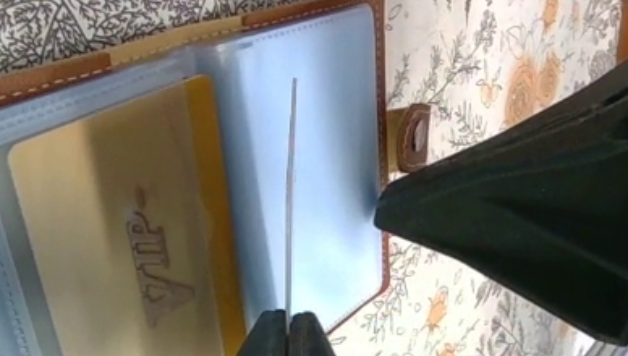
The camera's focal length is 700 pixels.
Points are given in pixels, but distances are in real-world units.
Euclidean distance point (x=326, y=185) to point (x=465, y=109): 0.125 meters.
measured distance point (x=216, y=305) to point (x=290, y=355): 0.063 meters.
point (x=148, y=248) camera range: 0.151 meters.
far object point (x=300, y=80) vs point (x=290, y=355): Point (x=300, y=80).
